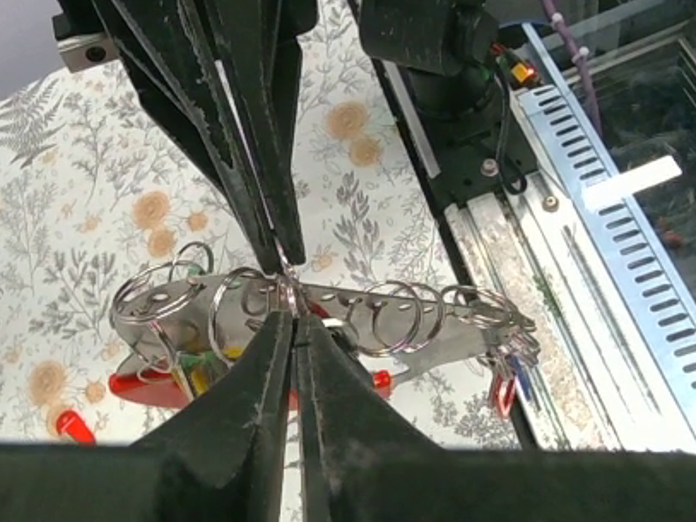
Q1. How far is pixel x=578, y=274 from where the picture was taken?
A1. 484 mm

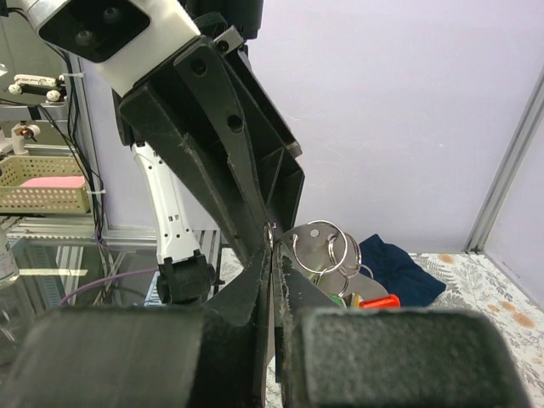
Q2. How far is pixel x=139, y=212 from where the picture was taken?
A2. 834 mm

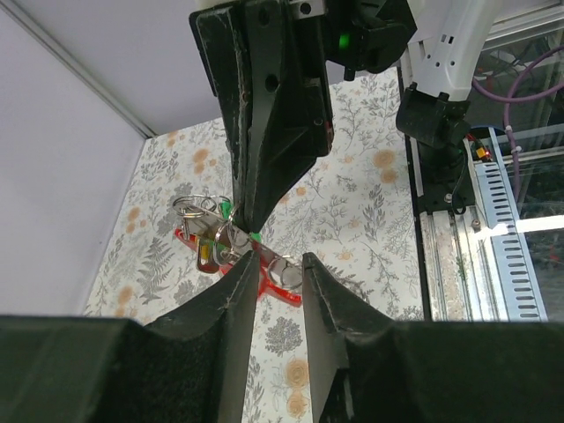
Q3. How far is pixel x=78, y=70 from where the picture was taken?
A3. 836 mm

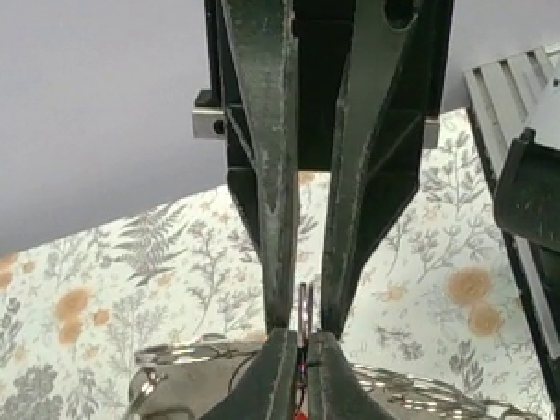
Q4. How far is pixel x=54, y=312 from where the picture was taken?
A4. 826 mm

